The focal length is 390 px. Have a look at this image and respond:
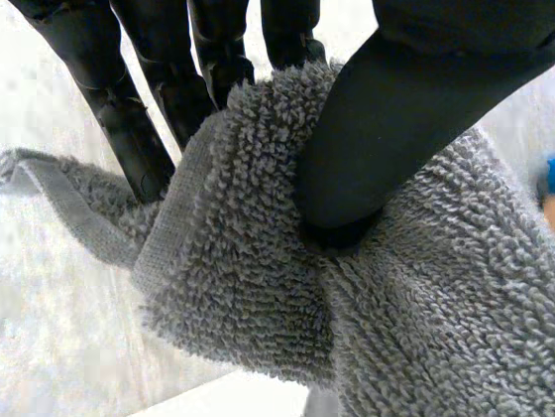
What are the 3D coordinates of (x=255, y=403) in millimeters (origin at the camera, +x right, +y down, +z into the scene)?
(-35, 306, 607)

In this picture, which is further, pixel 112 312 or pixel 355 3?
pixel 355 3

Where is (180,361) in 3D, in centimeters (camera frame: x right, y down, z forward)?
(-16.4, 26.1, 65.8)

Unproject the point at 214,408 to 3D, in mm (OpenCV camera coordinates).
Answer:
(-99, 315, 609)

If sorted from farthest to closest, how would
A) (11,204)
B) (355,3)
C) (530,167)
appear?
1. (530,167)
2. (355,3)
3. (11,204)

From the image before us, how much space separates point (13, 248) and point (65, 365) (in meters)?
0.19

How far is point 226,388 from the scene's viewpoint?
2.178 ft

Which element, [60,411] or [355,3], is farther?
[355,3]

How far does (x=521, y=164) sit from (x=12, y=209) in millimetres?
1178

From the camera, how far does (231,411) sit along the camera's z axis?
0.59 m

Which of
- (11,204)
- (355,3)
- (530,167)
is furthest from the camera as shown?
(530,167)

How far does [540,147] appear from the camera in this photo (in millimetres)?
1089

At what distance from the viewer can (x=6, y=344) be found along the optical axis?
54.1cm

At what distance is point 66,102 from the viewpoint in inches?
23.22

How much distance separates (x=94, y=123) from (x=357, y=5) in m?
0.61

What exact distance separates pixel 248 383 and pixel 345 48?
708 millimetres

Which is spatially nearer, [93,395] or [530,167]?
[93,395]

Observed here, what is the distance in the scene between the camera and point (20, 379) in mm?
547

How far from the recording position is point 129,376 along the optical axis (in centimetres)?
61.7

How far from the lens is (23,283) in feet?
1.82

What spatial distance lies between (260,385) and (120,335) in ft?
0.80

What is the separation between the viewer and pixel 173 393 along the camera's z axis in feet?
2.13

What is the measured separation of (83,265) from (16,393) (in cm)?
19.6
